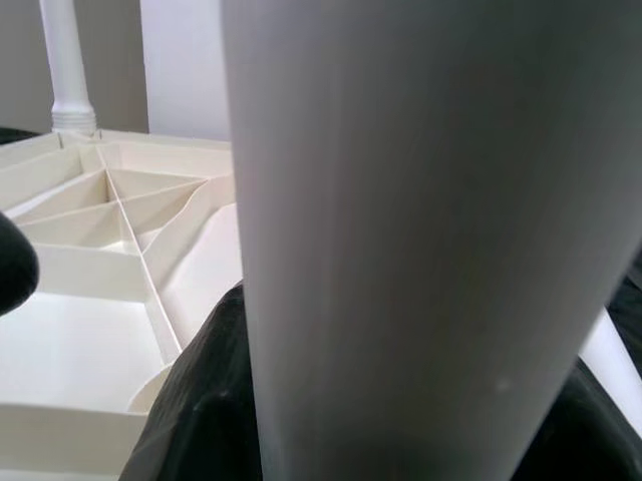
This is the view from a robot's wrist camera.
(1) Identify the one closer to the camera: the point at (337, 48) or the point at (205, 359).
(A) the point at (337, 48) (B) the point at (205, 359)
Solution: A
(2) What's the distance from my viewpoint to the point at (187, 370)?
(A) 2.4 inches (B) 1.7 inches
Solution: A
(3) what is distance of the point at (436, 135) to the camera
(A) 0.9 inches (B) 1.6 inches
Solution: B
